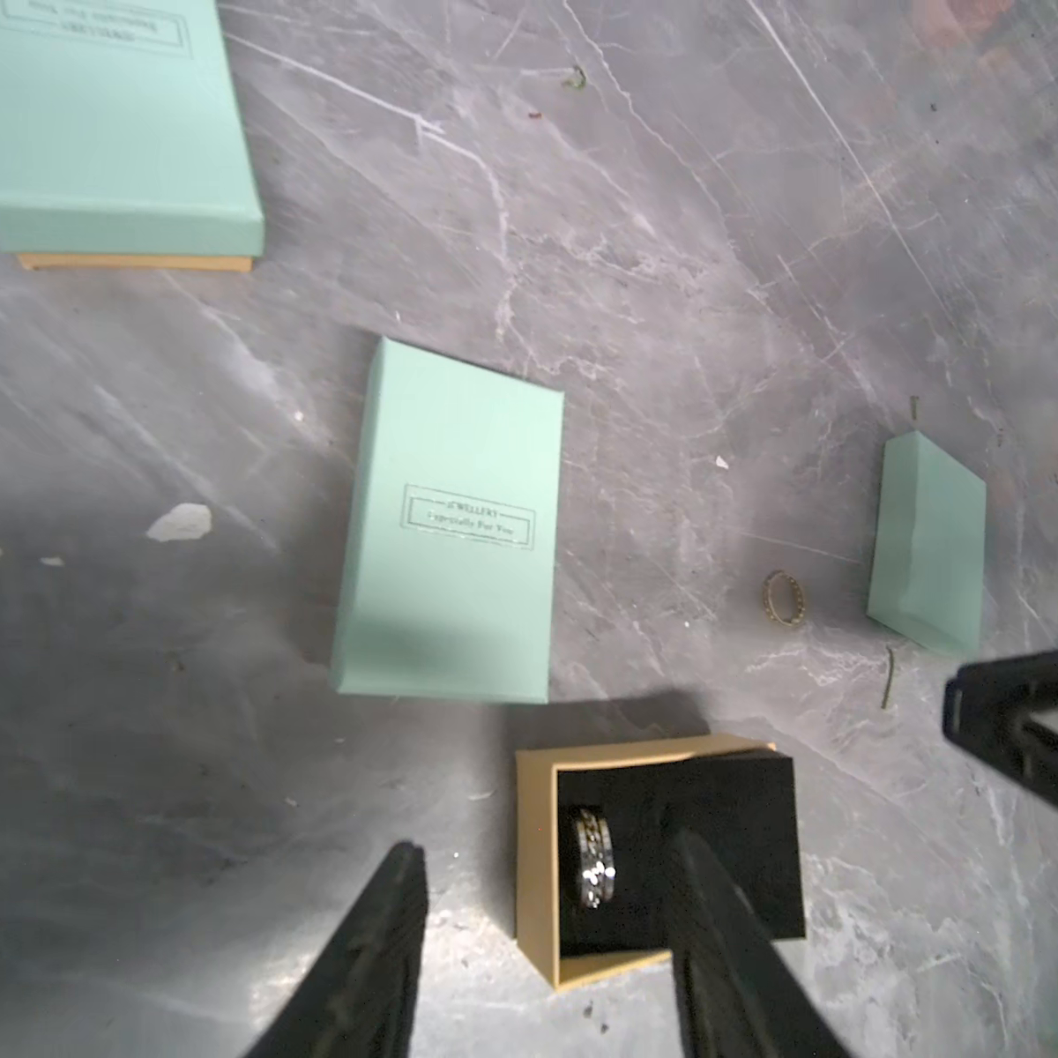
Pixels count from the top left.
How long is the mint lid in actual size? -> 8.3 centimeters
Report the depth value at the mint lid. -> 24.9 centimeters
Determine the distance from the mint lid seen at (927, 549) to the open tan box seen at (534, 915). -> 20.6 centimeters
